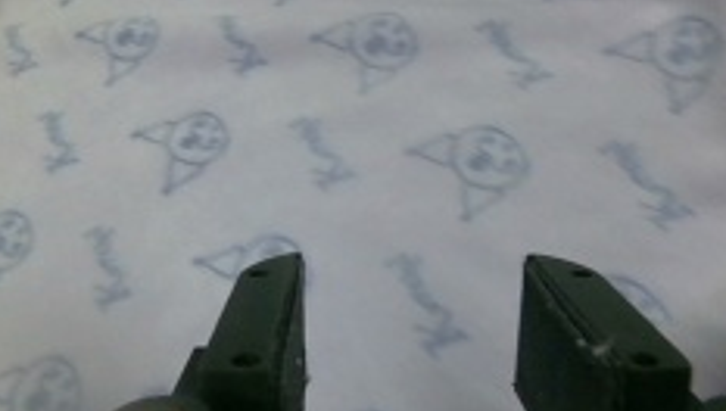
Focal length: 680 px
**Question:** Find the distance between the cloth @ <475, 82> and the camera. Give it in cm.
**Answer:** around 19 cm

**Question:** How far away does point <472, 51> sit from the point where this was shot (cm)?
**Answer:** around 19 cm

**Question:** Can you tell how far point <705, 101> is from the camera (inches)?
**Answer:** around 7 in

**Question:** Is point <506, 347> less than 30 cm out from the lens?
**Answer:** yes

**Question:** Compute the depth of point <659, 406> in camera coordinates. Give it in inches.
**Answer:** around 3 in

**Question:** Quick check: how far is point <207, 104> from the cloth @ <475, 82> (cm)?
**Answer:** around 8 cm

